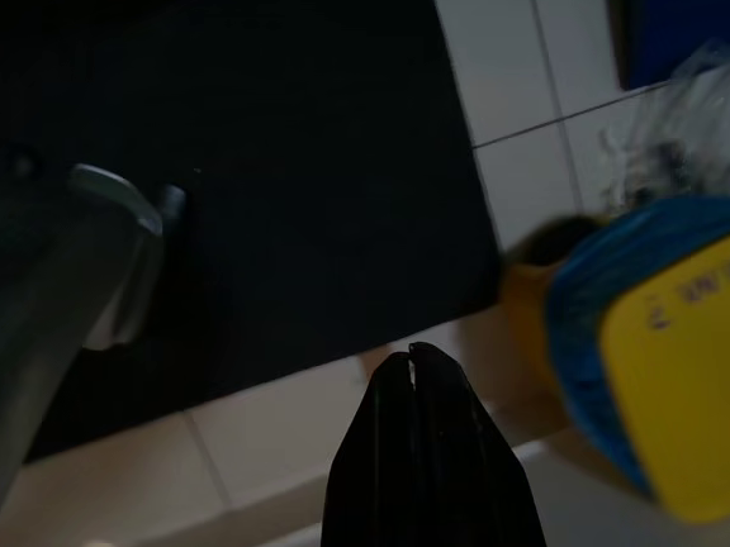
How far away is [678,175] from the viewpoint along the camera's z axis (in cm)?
67.3

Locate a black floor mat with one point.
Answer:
(252,166)

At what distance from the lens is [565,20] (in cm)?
65.2

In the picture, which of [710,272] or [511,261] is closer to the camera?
[710,272]

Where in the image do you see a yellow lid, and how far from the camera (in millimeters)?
(672, 345), 421 millimeters

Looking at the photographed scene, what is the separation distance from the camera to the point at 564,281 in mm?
502

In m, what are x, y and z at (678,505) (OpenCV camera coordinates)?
(0.270, 0.200, 0.435)

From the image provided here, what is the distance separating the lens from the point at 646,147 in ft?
2.221

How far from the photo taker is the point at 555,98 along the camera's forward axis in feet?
2.184

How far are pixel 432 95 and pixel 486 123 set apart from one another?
0.079 m

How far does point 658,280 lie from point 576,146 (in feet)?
1.032

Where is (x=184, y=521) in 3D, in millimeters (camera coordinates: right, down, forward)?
(-239, 328, 672)

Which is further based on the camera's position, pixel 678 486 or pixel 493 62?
pixel 493 62

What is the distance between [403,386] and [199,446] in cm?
64.8

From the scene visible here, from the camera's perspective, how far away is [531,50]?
65.3cm

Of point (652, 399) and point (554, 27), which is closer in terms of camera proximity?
point (652, 399)

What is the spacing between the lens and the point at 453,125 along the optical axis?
65.2cm

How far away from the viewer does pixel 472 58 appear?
0.645 meters

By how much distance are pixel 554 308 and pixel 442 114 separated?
11.59 inches
